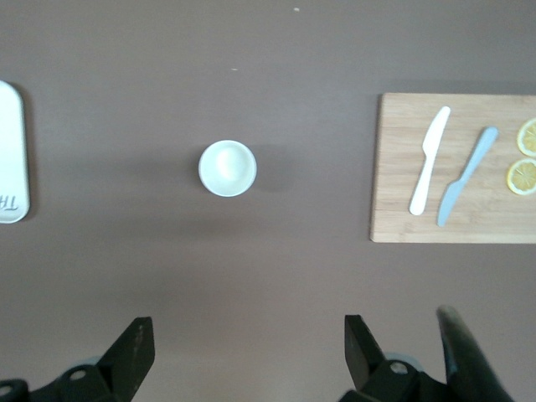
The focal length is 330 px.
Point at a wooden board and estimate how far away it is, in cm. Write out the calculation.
Position in the image: (488, 213)
Edge pixels: (453, 242), (454, 95)
Apparent span = sqrt((454 - 453)^2 + (242 - 95)^2) = 147 px
Physical span ≈ 24.0 cm
Depth = focal length * physical span / apparent span = 330 * 24.0 / 147 = 53.9 cm
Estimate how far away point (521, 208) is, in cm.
53.5
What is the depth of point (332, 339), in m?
0.581
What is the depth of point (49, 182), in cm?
51.8
